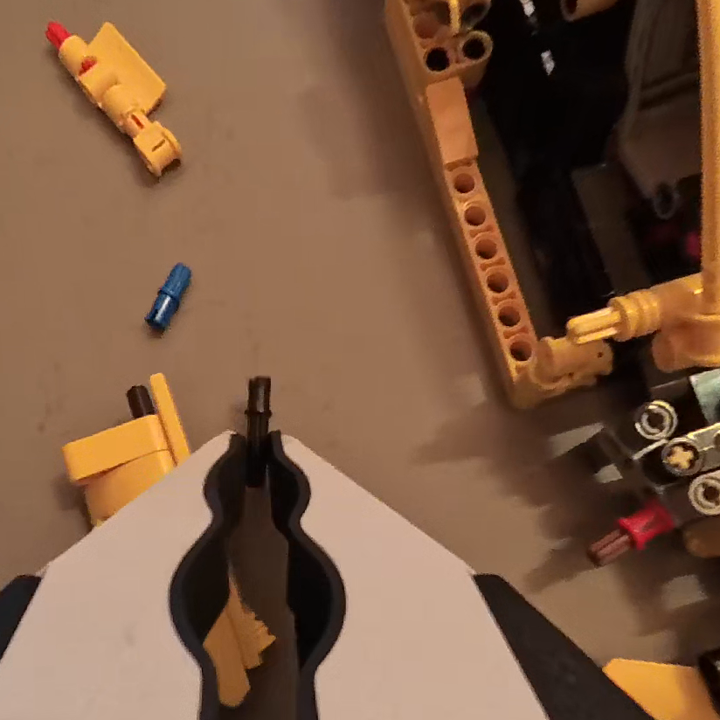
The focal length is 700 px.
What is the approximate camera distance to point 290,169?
0.593ft

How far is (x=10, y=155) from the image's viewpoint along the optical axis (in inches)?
7.05

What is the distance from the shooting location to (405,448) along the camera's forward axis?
16.0 centimetres

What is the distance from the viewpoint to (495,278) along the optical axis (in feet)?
0.551

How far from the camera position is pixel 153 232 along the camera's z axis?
0.571 ft

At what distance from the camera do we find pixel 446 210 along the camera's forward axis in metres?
0.176
